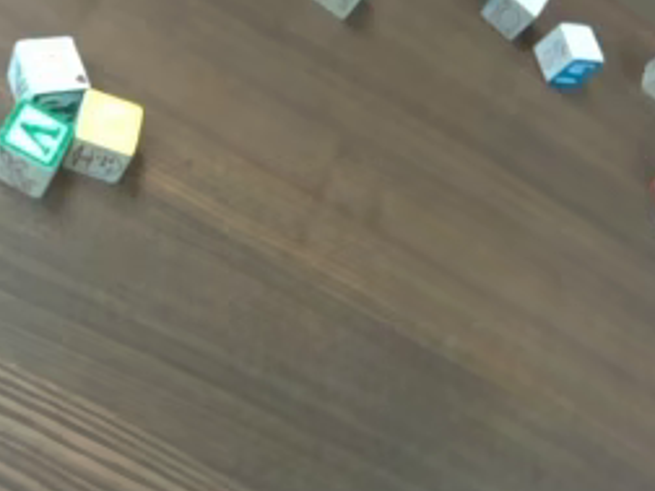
**Question:** is the pale cube at [48, 68] less than 5.3 cm across
**Answer:** Yep.

**Question:** Is the square yellow-faced cube at [110, 118] narrow enough for gripper fingers that max out at 5 cm?
**Answer:** Yep.

